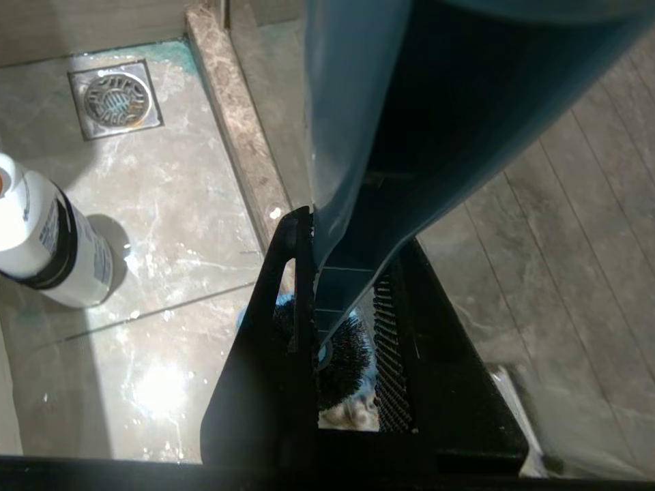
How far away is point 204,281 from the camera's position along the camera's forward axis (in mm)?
466

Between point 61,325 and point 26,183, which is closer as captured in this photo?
point 26,183

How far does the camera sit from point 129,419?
1.340ft

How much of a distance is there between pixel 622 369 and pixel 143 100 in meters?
0.591

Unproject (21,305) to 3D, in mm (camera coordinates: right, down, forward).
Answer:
(-300, 58, 408)

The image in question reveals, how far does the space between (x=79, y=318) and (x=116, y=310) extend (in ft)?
0.116

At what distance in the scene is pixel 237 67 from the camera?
48.4cm

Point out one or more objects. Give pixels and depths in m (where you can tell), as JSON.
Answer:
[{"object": "cleaner bottle", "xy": [20, 228], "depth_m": 0.267}, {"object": "toilet brush", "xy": [379, 136]}]

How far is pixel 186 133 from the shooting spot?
499 millimetres

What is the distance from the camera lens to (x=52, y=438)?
1.263ft

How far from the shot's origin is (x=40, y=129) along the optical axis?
456 millimetres

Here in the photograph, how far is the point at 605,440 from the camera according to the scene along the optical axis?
18.45 inches

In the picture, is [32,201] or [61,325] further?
[61,325]

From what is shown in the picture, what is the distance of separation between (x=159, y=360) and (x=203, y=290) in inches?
3.26

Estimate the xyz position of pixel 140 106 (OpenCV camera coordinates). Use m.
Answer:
(-0.217, -0.162, 0.492)

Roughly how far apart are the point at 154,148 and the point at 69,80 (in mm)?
124

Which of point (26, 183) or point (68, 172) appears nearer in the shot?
point (26, 183)

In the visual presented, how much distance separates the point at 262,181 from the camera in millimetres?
459
